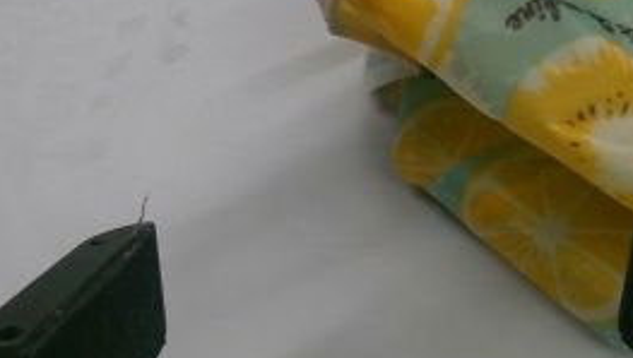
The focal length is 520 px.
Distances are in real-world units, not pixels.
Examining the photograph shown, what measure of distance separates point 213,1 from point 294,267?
5.56 inches

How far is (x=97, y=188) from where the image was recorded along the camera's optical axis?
0.177m

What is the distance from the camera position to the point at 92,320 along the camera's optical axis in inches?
2.84

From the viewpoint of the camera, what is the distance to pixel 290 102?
7.62 inches

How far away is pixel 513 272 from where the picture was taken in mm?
143

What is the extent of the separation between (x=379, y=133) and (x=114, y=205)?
9.1cm

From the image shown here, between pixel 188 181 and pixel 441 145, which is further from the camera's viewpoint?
pixel 188 181

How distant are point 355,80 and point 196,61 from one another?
6.5cm

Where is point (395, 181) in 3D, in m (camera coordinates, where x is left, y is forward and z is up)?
(-0.025, 0.167, -0.001)

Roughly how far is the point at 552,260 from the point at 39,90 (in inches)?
7.70

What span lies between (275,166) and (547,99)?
0.291 feet

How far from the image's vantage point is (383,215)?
0.159m

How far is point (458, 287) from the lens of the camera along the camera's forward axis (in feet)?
0.466

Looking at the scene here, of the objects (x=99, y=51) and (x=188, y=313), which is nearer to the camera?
(x=188, y=313)

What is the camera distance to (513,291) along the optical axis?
5.48 inches

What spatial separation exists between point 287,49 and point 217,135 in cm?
5.0

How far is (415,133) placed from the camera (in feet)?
0.520

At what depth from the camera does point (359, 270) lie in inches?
5.84

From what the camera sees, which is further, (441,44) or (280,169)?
(280,169)

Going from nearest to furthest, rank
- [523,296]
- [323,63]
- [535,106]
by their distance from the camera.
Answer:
[535,106] → [523,296] → [323,63]

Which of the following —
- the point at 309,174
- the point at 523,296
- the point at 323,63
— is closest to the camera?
the point at 523,296

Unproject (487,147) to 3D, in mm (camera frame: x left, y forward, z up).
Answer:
(-48, 145, 9)

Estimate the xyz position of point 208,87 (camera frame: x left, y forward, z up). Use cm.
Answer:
(4.1, 20.2, 3.4)
